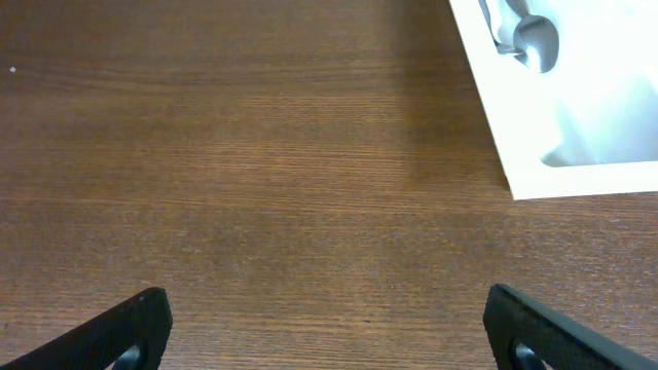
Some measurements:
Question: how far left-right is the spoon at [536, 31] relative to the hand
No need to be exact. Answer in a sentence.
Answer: The off-center distance of the spoon at [536, 31] from the gripper centerline is 16 centimeters right.

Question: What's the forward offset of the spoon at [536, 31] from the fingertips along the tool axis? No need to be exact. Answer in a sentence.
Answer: The forward offset of the spoon at [536, 31] from the gripper's fingertips along the tool axis is 21 centimeters.

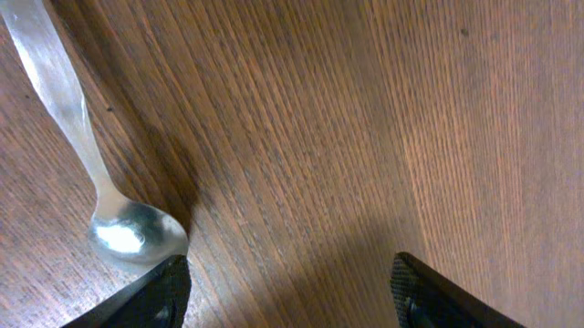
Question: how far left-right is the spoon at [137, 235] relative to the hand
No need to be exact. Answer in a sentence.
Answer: The off-center distance of the spoon at [137, 235] from the gripper centerline is 5 centimeters left.

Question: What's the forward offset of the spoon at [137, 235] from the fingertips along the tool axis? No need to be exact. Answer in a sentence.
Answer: The forward offset of the spoon at [137, 235] from the gripper's fingertips along the tool axis is 1 centimeter.

